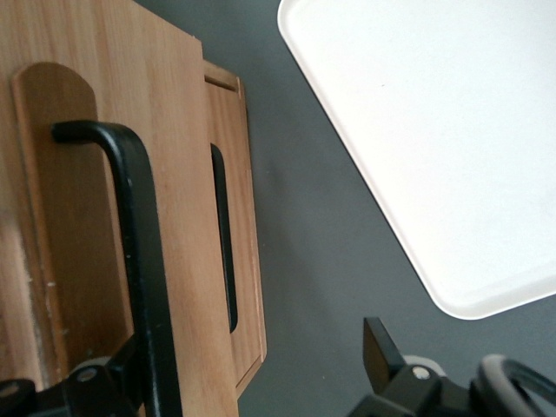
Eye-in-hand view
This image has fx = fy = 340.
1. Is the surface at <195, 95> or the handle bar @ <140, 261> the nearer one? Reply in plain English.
Comparing how far the surface at <195, 95> and the handle bar @ <140, 261> are from the camera, the nearer is the handle bar @ <140, 261>.
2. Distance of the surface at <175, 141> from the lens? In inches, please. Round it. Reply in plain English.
From the lens, the surface at <175, 141> is about 8 in away.
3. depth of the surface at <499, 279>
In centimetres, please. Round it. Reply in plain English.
Looking through the camera, the surface at <499, 279> is about 32 cm away.
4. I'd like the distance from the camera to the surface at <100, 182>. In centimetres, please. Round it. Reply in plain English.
The depth of the surface at <100, 182> is 15 cm.
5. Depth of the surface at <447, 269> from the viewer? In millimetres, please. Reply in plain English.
The estimated depth of the surface at <447, 269> from the camera is 339 mm.
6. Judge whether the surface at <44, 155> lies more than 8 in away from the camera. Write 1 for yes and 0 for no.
0
